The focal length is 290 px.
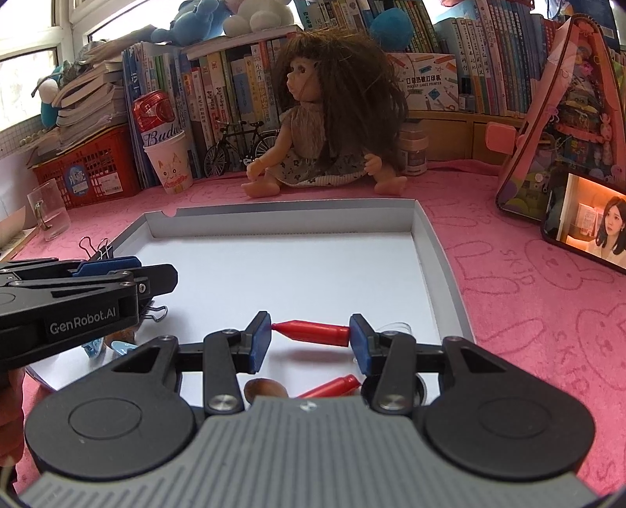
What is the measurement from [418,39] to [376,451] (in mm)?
531

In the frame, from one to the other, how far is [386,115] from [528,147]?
0.172 meters

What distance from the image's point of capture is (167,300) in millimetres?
219

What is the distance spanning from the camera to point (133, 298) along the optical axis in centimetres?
11.2

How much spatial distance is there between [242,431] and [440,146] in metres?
0.469

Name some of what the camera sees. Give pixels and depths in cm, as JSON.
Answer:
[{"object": "red crayon", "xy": [311, 333], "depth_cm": 15.3}, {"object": "white tray", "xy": [434, 242], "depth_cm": 19.8}]

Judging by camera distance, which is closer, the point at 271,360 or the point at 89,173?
the point at 271,360

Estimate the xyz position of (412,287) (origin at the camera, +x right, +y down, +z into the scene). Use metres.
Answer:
(0.076, 0.028, 0.204)

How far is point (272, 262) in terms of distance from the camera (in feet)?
0.819

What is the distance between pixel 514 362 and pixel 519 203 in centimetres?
20.4

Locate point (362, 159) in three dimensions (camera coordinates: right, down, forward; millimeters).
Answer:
(67, -115, 357)

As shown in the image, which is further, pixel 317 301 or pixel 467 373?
pixel 317 301

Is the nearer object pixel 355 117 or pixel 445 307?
pixel 445 307

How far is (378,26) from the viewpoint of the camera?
347 mm

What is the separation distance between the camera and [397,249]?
24.6 centimetres

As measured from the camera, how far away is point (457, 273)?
0.213 meters

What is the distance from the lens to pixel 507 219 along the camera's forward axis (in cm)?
27.2

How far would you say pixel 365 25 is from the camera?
380 mm
